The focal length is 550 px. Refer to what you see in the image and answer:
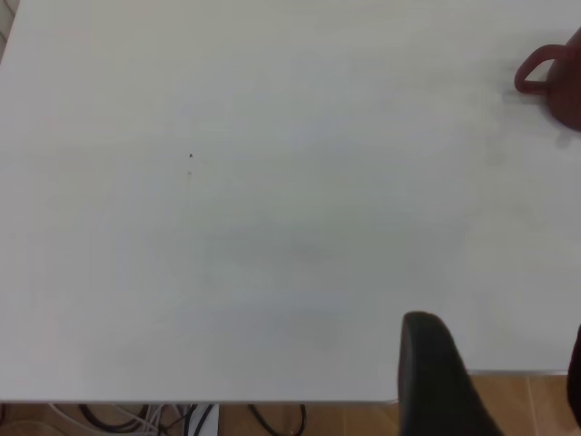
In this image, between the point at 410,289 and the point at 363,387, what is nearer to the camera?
the point at 363,387

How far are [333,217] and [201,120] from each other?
0.171m

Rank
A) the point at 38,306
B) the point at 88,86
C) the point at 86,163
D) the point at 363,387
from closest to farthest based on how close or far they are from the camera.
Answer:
the point at 363,387 < the point at 38,306 < the point at 86,163 < the point at 88,86

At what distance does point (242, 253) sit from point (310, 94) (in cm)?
18.8

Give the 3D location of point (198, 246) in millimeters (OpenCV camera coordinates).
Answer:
(-90, 20, 507)

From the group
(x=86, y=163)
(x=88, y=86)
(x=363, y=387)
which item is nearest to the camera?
(x=363, y=387)

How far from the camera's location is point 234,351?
1.531ft

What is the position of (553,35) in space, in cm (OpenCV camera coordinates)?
(27.7, -20.4, 60.7)

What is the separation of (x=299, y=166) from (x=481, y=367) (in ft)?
0.798

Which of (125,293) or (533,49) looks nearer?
(125,293)

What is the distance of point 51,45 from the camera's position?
23.96 inches

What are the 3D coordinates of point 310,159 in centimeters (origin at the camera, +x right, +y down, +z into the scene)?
(1.4, -6.4, 54.5)

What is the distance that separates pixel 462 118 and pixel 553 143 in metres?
0.089

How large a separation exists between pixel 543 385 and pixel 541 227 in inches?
36.31

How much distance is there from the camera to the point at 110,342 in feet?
1.546

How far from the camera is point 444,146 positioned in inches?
21.62

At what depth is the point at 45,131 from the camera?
1.843ft

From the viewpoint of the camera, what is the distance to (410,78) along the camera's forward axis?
1.920 feet

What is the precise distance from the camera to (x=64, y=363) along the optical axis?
465 mm

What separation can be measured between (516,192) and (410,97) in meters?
0.143

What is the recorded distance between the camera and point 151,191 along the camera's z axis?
1.744 feet

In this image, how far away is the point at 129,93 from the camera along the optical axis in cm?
58.1
